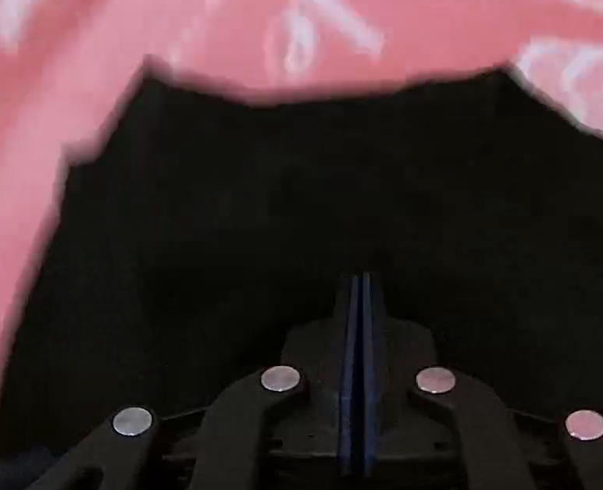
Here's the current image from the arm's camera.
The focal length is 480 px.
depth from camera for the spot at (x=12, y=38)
Roughly 12.4 in.
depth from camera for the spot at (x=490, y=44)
Roughly 4.7 in.
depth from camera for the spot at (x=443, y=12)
Roughly 5.0 in.
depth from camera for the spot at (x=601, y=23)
Roughly 4.2 in.
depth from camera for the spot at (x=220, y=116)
Roughly 6.0 in.
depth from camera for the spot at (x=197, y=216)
Roughly 5.7 in.
